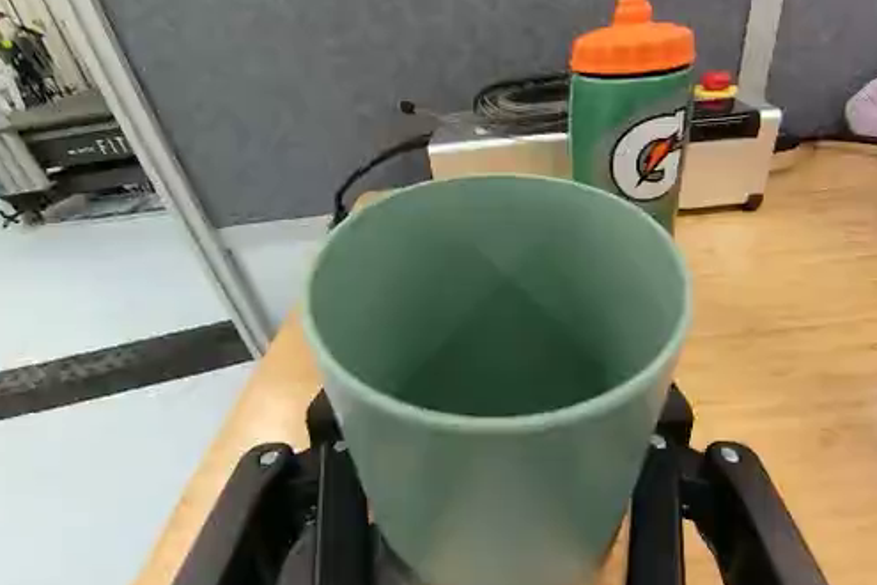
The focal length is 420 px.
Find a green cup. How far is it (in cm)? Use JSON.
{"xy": [496, 321], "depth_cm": 13.0}
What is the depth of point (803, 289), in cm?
33.7
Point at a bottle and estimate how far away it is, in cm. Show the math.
Location: (631, 82)
Opposite edges: (570, 106), (690, 113)
Apparent span = √((690 − 570)² + (113 − 106)²) = 120 px
Physical span ≈ 6.8 cm
Depth = focal length × physical span ÷ apparent span = 420 × 6.8 ÷ 120 = 23.8 cm
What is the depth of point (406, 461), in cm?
6.7
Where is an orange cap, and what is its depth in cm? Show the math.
Location: (635, 46)
Opposite edges: (583, 34), (691, 34)
Apparent span = 691 − 583 = 108 px
Physical span ≈ 5.9 cm
Depth = focal length × physical span ÷ apparent span = 420 × 5.9 ÷ 108 = 22.9 cm
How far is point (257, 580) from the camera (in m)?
0.101
